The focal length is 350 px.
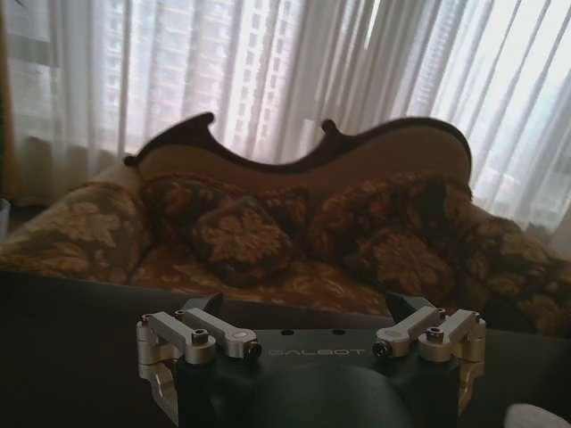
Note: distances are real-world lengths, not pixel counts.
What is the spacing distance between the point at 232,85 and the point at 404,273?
4.769 ft

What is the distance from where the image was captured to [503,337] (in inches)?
21.80

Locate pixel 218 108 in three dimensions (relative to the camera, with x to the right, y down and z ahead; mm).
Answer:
(-416, -659, 2104)

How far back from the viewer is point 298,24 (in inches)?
78.41

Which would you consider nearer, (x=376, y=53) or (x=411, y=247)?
(x=411, y=247)

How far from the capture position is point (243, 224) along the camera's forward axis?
134.3 centimetres

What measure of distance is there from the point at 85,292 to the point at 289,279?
2.901 ft

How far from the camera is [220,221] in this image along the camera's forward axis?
1.35m

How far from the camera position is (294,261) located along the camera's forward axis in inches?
55.93

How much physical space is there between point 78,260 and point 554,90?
9.419 ft

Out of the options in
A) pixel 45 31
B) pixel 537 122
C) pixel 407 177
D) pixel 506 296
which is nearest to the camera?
pixel 506 296

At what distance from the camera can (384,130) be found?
1668mm

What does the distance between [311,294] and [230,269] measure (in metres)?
0.29

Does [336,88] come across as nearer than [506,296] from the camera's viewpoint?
No

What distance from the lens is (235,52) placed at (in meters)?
2.00

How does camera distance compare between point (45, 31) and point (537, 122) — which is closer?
point (45, 31)

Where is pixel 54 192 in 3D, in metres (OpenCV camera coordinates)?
(-1.476, -0.164, 2.210)

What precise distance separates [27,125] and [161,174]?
1.26 metres

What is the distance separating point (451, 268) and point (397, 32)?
58.07 inches

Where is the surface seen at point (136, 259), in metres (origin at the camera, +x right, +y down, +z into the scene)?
(-0.510, 0.141, 1.178)

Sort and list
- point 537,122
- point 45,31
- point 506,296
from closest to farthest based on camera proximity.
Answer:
point 506,296 → point 45,31 → point 537,122

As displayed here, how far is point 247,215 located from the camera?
1377 mm

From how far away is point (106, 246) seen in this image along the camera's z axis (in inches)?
40.61
